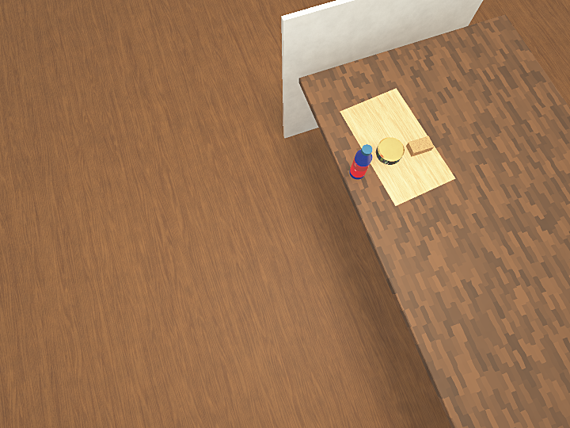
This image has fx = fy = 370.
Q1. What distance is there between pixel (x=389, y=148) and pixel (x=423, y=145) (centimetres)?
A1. about 11.1cm

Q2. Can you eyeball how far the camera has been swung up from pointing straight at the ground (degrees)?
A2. about 18 deg

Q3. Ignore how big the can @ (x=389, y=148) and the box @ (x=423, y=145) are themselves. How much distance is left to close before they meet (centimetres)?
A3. about 2.2cm

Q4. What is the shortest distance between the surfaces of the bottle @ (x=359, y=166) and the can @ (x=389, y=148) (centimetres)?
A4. about 5.8cm

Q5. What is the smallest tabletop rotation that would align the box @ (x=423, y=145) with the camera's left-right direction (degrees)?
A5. about 19 deg

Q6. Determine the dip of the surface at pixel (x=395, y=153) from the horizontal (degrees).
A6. about 0 deg

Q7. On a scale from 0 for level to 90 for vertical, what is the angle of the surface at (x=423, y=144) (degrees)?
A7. about 1 deg

